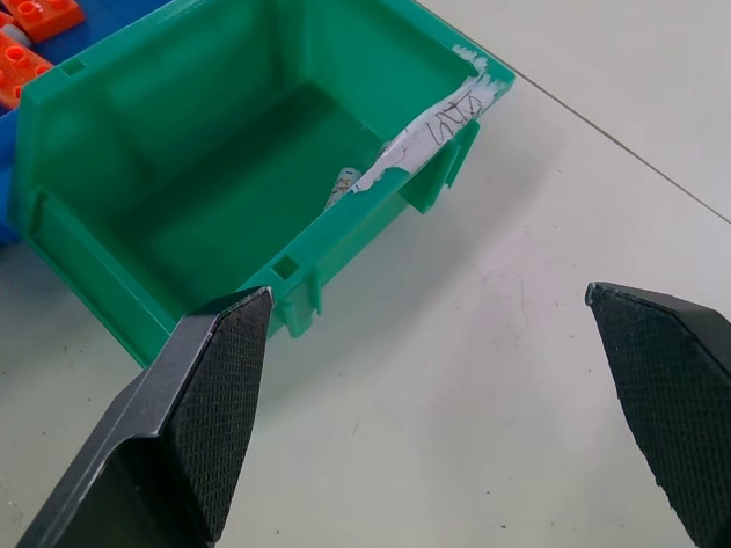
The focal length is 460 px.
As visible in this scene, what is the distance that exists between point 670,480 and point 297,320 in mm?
134

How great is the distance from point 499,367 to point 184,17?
0.203 meters

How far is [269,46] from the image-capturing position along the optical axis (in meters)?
0.236

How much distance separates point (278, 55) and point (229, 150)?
0.058m

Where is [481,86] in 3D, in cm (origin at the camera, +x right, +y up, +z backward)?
(4.9, 7.9, -19.2)

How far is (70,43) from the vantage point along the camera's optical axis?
252 millimetres

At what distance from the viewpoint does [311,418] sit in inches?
7.43

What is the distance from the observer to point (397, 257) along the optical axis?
0.224m

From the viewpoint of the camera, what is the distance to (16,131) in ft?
0.564

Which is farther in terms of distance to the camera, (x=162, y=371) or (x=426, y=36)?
(x=426, y=36)

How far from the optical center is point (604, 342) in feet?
0.316

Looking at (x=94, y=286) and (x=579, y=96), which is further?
(x=579, y=96)

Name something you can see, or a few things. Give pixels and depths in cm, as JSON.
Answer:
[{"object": "torn scribbled label", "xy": [430, 126], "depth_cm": 18.2}]

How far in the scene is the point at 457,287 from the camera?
0.726 ft

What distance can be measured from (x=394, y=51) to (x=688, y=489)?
20.4 cm

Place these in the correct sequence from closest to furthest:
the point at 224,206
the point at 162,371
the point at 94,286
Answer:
1. the point at 162,371
2. the point at 94,286
3. the point at 224,206

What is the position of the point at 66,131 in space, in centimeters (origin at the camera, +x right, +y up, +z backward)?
(-11.7, 5.6, -17.6)

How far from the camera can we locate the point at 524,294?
0.731ft
